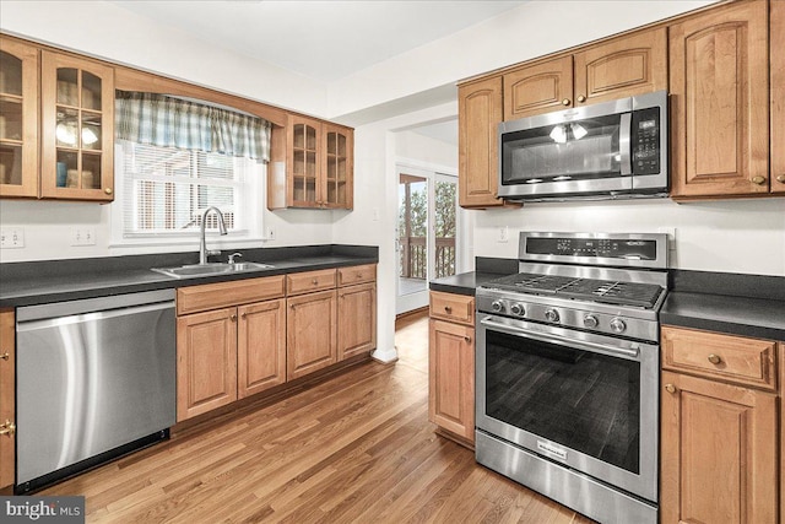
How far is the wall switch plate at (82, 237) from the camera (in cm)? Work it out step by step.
Endpoints: (71, 236), (96, 236)
True size ≈ 15.5 cm
Size in the image = 96 − 71 = 25 px
Focal length ≈ 400 px
Distance from the camera = focal length × true size ÷ size in the image = 400 × 15.5 ÷ 25 = 248.0 cm
